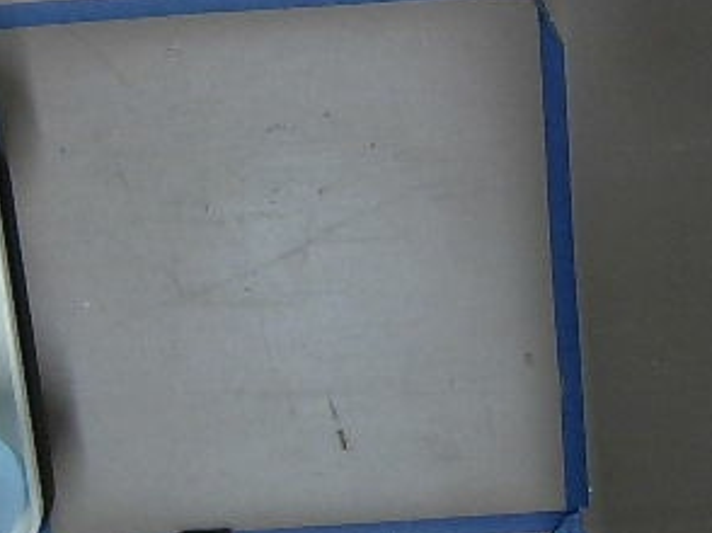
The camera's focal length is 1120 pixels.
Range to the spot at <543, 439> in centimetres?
roughly 49.9 centimeters

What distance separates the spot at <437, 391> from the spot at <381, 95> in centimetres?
roughly 13.2 centimeters

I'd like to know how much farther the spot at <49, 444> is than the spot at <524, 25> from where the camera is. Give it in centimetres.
roughly 7.6 centimeters

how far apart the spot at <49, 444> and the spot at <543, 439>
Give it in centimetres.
roughly 21.8 centimeters

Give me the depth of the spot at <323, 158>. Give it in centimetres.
roughly 47.9 centimeters

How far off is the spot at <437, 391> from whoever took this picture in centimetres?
roughly 49.9 centimeters

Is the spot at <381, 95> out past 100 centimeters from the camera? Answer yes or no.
no

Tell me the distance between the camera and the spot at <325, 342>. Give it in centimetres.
roughly 50.0 centimeters

